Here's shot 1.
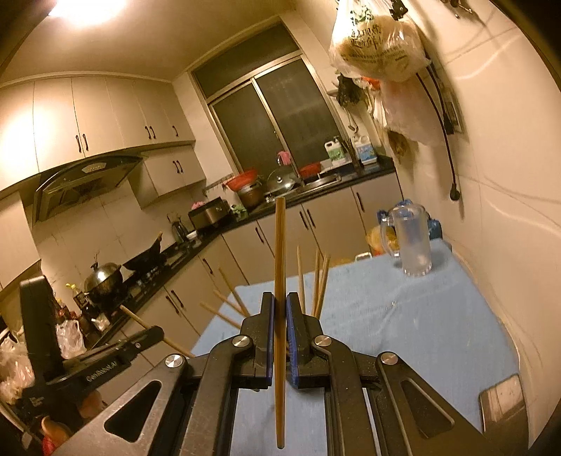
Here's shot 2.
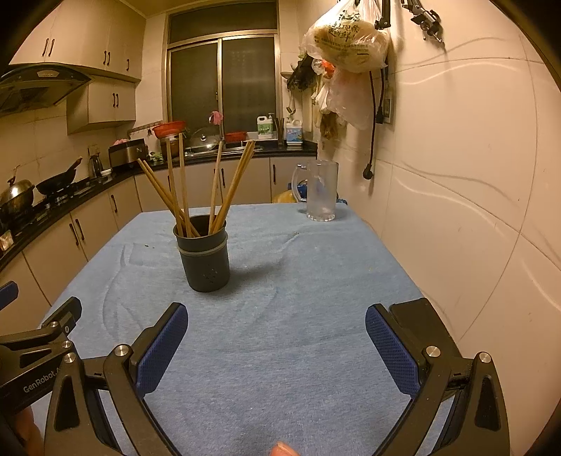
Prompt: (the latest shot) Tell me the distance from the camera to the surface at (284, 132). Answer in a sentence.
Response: The z-distance from the camera to the surface at (284, 132) is 6 feet.

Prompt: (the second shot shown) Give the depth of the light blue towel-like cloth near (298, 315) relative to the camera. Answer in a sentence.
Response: The z-distance from the camera to the light blue towel-like cloth near (298, 315) is 1 foot.

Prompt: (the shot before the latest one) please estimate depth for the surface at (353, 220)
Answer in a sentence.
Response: The estimated depth of the surface at (353, 220) from the camera is 5 feet.

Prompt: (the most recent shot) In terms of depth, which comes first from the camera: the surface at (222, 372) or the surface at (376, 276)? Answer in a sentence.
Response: Looking at the surface at (222, 372) and the surface at (376, 276), what sits nearer the lens is the surface at (222, 372).

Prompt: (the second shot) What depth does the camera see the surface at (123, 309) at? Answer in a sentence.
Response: The distance from the camera to the surface at (123, 309) is 1 foot.

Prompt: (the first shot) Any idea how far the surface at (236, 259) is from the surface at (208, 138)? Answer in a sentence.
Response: The 3D distance between the surface at (236, 259) and the surface at (208, 138) comes to 4 feet.

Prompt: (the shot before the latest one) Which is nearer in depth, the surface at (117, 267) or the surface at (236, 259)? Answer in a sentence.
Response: Between the surface at (117, 267) and the surface at (236, 259), the one that comes first in depth is the surface at (117, 267).

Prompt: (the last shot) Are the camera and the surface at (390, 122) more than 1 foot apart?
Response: Yep

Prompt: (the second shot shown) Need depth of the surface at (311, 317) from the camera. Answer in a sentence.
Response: From where the picture was taken, the surface at (311, 317) is about 1 foot away.

